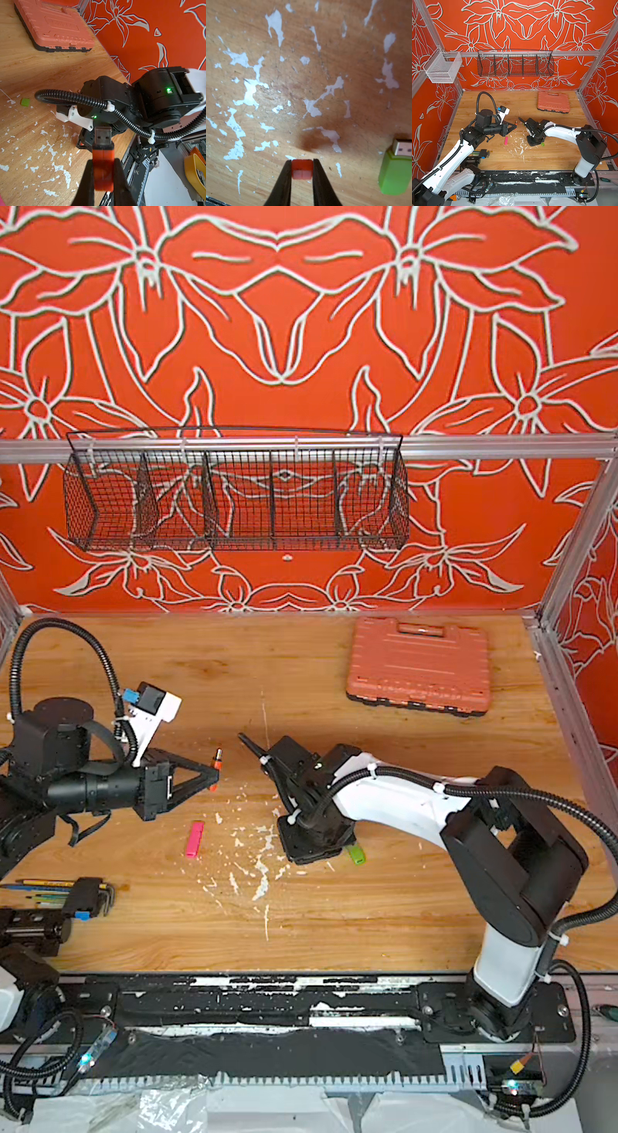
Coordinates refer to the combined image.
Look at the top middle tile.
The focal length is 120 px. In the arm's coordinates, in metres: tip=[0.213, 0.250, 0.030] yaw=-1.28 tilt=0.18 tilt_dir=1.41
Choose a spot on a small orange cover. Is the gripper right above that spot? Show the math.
Small orange cover: at (302, 169)
Going straight down, the gripper lands at: (303, 166)
Error right in the picture: about 0.000 m
Error up in the picture: about 0.003 m
Picture right, in the arm's axes = (cos(yaw), sin(yaw)) = (cos(-1.28), sin(-1.28)) = (0.287, -0.958)
Picture up, in the arm's axes = (-sin(yaw), cos(yaw)) = (0.958, 0.287)
Move = error right * picture right + error up * picture up = 0.000 * (0.287, -0.958) + 0.003 * (0.958, 0.287) = (0.003, 0.001) m
Target = tip + move = (0.213, 0.250) + (0.003, 0.001) = (0.216, 0.251) m
Length of the move = sqrt(0.003^2 + 0.001^2) = 0.003 m
Lined up (within 0.02 m)? 0.003 < 0.02, so yes
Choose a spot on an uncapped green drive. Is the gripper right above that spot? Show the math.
Uncapped green drive: at (396, 171)
Going straight down, the gripper lands at: (303, 166)
Error right in the picture: about 0.075 m
Error up in the picture: about -0.001 m
Picture right, in the arm's axes = (cos(yaw), sin(yaw)) = (cos(-1.28), sin(-1.28)) = (0.287, -0.958)
Picture up, in the arm's axes = (-sin(yaw), cos(yaw)) = (0.958, 0.287)
Move = error right * picture right + error up * picture up = 0.075 * (0.287, -0.958) + (-0.001) * (0.958, 0.287) = (0.021, -0.072) m
Target = tip + move = (0.213, 0.250) + (0.021, -0.072) = (0.234, 0.178) m
Length of the move = sqrt(0.021^2 + (-0.072)^2) = 0.075 m
Lined up (within 0.02 m)? 0.075 >= 0.02, so no
